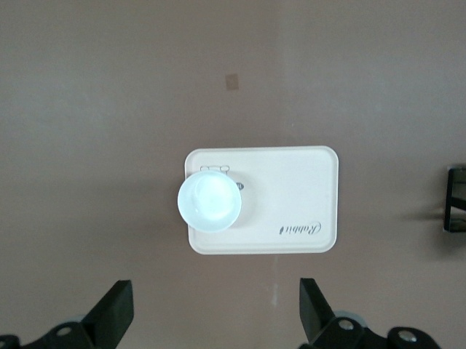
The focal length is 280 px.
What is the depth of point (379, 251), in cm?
58.8
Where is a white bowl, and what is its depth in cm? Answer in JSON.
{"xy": [209, 196], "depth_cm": 56.4}
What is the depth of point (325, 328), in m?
0.11
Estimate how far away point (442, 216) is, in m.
0.57
